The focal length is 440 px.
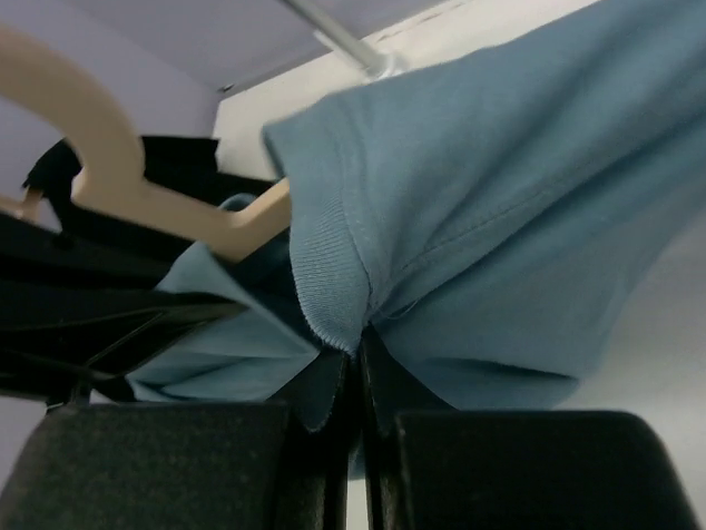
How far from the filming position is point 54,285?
0.178 meters

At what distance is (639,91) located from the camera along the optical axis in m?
0.154

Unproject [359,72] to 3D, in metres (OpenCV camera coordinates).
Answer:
(0.009, -0.281, 0.642)

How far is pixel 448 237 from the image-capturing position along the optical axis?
157 millimetres

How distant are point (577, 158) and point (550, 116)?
1.8cm

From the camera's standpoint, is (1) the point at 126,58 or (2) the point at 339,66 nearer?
(2) the point at 339,66

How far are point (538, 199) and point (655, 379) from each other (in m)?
0.263

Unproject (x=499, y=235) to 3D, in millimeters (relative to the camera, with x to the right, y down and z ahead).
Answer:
(56, -11, 167)

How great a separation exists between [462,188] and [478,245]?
0.025 meters

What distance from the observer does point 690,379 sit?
0.317 m

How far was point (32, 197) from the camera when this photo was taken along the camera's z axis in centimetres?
48.9

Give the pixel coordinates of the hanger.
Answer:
[100,147]

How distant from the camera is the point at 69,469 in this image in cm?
3.2

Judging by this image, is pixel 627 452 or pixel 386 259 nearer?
pixel 627 452

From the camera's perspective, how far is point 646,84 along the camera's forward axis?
0.153 metres

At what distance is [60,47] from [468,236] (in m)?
0.852

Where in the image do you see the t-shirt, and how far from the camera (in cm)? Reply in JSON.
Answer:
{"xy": [496, 198], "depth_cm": 15.8}

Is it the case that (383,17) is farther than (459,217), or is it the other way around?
(383,17)

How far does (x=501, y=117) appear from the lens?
14.9cm
